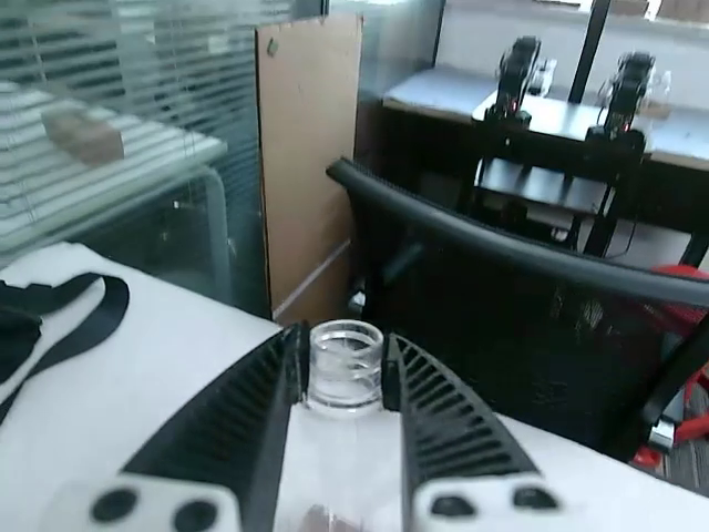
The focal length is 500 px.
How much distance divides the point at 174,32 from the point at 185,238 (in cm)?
39.2

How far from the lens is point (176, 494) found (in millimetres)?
75

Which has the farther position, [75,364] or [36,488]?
[75,364]

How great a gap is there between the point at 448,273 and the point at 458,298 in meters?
0.04

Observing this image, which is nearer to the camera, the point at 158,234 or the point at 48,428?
the point at 48,428

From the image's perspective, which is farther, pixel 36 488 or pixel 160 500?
pixel 36 488

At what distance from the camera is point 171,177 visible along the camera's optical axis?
0.96 meters

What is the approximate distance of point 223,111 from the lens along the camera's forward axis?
40.35 inches

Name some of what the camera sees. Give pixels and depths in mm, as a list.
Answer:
- brown board [310,155]: 1120 mm
- dark chair [521,298]: 630 mm

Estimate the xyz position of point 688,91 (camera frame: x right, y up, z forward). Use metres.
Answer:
(1.065, 0.525, 1.571)

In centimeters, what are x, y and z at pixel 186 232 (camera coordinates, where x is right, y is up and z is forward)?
(-33.4, 5.6, 104.4)

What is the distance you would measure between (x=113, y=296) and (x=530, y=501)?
2.167ft

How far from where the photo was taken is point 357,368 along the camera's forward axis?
0.455 ft

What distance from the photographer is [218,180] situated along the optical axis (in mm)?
1064

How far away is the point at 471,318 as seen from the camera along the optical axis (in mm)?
682

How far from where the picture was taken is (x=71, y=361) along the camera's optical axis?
22.75 inches

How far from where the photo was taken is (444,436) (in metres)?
0.10

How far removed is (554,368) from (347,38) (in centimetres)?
83.9
